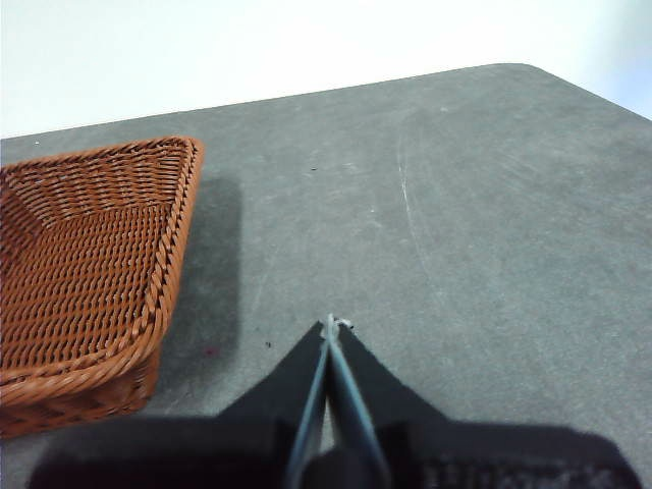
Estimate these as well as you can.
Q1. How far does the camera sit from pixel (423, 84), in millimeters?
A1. approx. 701 millimeters

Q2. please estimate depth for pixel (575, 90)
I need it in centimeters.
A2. approx. 61.4 centimeters

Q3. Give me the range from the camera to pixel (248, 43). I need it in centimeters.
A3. approx. 65.8 centimeters

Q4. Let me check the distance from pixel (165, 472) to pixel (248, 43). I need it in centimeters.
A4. approx. 68.8 centimeters

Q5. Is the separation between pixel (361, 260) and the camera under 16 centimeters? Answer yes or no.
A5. no

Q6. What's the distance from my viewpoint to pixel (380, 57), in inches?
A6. approx. 27.6 inches

